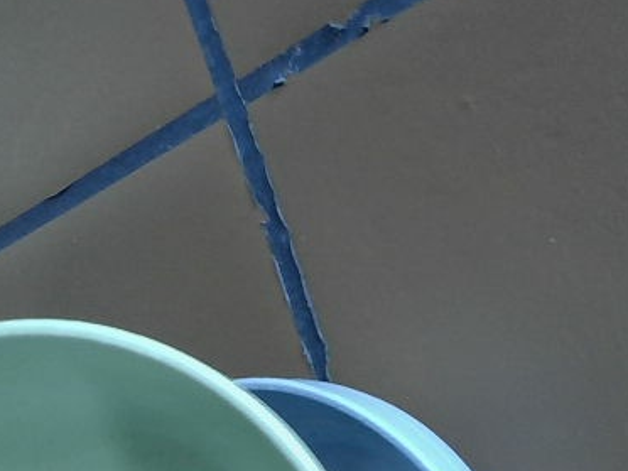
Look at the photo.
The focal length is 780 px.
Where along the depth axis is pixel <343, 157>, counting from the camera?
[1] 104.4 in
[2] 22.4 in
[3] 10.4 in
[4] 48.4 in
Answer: 3
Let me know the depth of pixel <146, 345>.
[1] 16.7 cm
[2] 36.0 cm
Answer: 1
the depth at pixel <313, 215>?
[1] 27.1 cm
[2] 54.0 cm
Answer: 1
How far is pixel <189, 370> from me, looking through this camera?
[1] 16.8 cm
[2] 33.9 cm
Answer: 1
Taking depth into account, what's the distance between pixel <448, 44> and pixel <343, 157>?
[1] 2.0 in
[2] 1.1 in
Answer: 1
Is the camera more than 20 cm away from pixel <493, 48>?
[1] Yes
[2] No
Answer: 1
